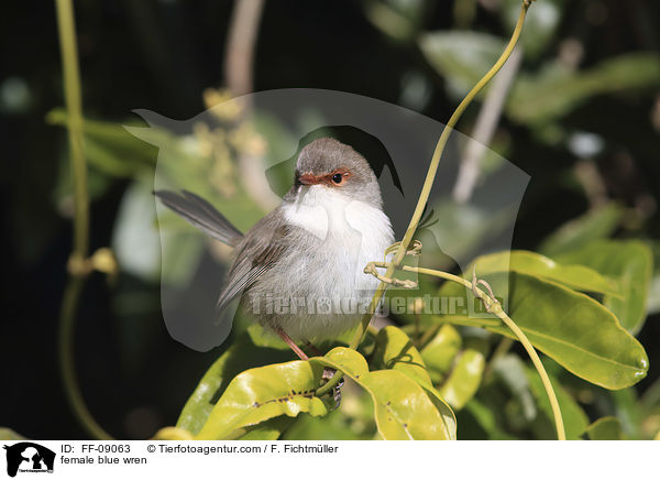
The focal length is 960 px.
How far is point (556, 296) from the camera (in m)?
0.271
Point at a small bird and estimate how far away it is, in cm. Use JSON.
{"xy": [305, 246], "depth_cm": 29.2}
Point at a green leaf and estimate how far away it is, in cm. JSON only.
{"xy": [565, 329], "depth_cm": 26.8}
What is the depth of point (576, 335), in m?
0.265
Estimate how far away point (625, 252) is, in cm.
34.8
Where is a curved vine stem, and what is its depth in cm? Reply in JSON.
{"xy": [515, 329], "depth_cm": 24.5}
